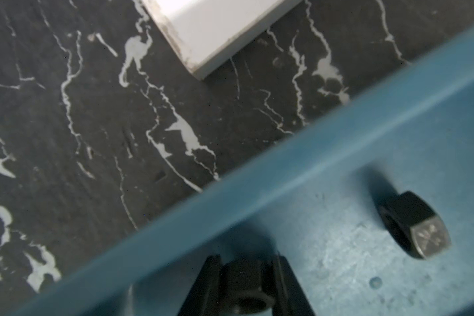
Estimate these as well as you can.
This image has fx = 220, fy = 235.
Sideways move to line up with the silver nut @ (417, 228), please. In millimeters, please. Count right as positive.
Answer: 59
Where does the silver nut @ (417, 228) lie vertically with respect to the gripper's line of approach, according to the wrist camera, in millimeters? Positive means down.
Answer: -28
